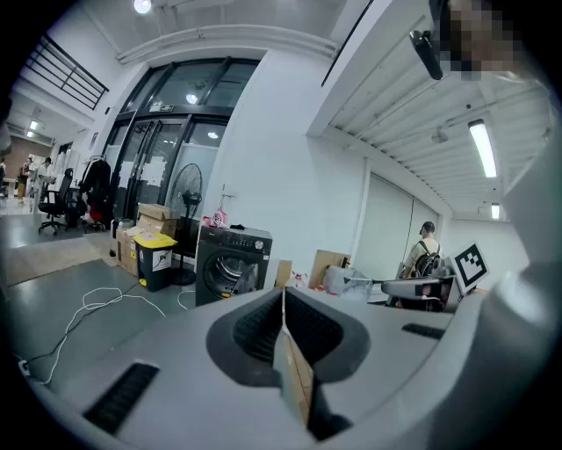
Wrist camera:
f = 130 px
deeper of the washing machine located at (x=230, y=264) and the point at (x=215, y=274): the washing machine located at (x=230, y=264)
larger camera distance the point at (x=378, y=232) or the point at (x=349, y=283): the point at (x=378, y=232)
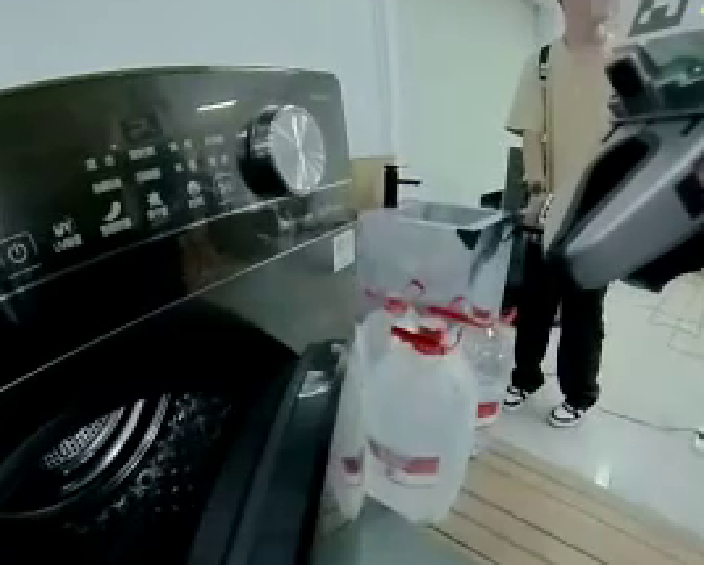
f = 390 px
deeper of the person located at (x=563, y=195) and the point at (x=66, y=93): the person located at (x=563, y=195)
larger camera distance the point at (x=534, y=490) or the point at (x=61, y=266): the point at (x=534, y=490)
